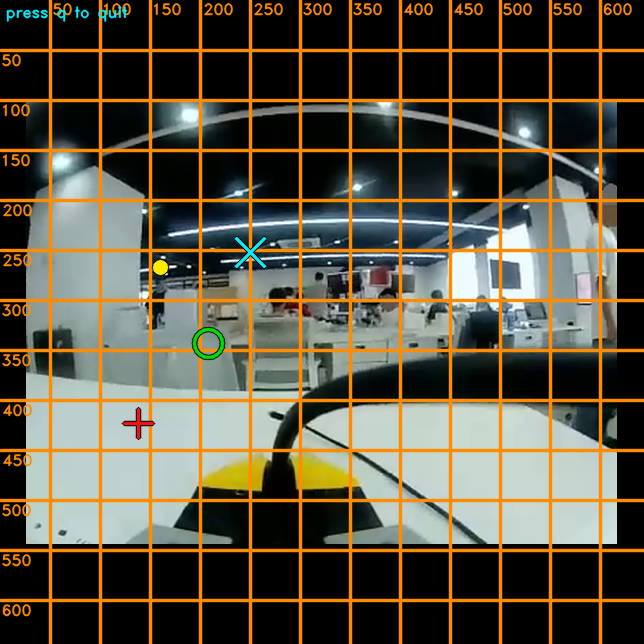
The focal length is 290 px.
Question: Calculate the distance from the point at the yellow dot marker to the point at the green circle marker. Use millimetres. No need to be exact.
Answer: 4702 millimeters

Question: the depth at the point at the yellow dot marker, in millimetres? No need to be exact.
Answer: 4734 millimeters

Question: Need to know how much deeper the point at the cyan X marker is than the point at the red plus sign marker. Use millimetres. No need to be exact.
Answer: 4508 millimeters

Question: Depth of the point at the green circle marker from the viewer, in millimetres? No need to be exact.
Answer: 972 millimeters

